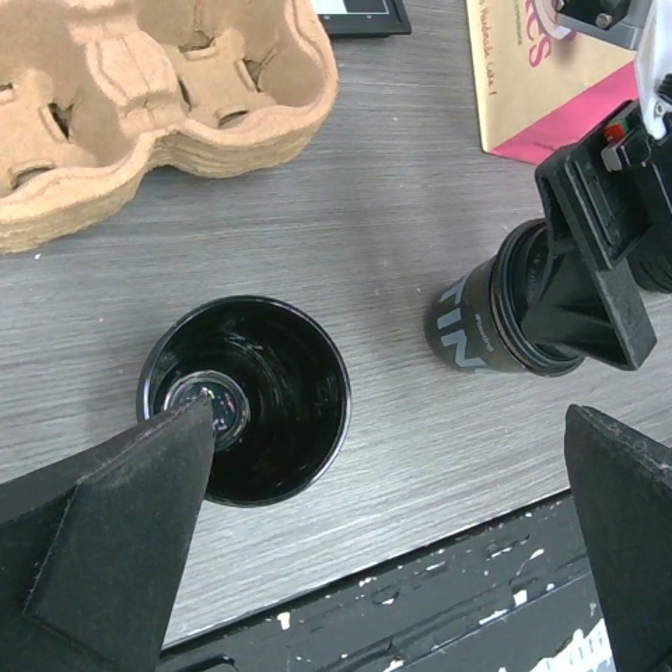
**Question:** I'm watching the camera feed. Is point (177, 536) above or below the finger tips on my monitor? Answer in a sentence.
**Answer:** In the picture, point (177, 536) is below the finger tips.

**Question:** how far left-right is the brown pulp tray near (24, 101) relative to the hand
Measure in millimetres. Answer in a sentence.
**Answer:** Lining my fingers up with the brown pulp tray near (24, 101) takes a sideways move of 178 millimetres to the left.

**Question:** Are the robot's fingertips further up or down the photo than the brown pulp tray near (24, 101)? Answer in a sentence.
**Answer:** In the photo, the robot's fingertips appear further down.

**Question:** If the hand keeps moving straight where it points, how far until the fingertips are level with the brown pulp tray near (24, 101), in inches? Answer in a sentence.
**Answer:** For the fingertips to be even with the brown pulp tray near (24, 101), the arm must advance 7.6 inches.

